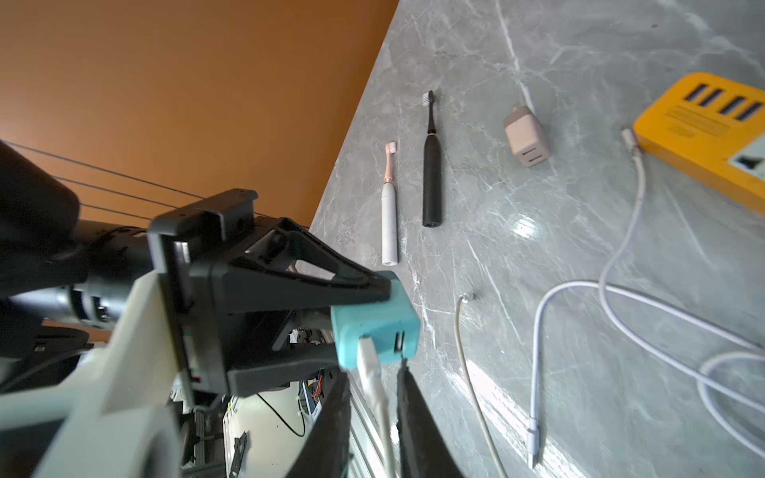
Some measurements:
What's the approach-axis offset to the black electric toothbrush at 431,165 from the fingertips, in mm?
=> 332 millimetres
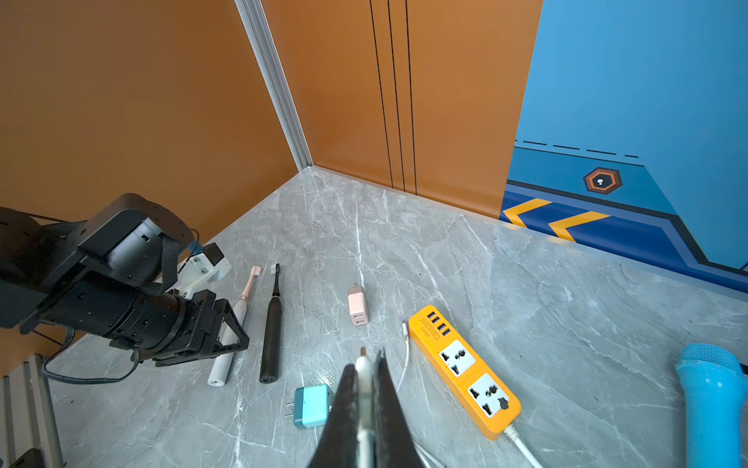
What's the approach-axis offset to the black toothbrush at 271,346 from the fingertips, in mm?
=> 230 millimetres
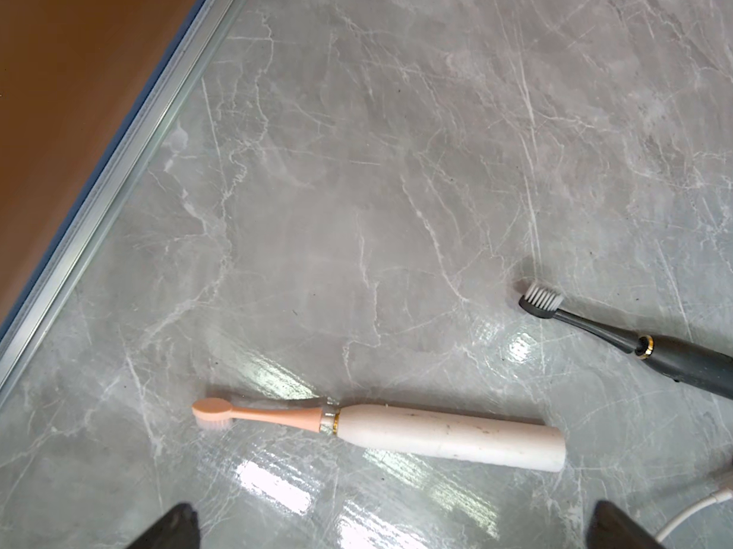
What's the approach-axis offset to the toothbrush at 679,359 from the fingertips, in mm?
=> 136 millimetres
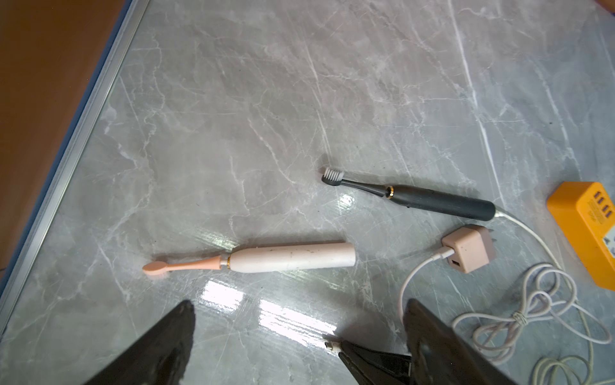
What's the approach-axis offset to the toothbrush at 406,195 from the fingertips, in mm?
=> 156 millimetres
